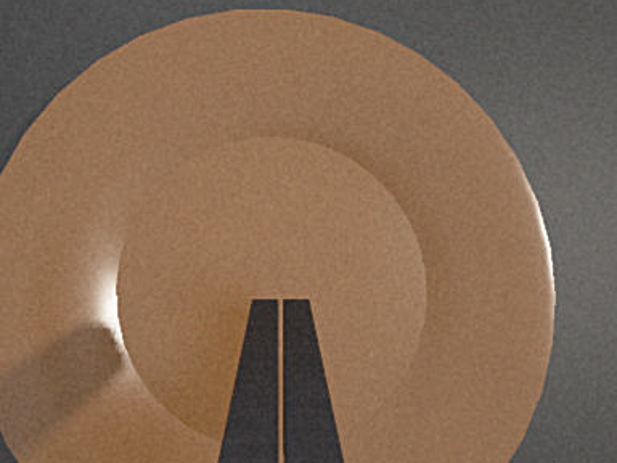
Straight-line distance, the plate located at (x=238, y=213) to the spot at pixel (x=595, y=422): 0.141 meters.
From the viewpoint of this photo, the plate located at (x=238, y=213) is 0.177 meters away.
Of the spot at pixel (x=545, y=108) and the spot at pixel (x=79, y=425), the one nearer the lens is the spot at pixel (x=79, y=425).
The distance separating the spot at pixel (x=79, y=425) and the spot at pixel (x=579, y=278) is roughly 0.172 meters.
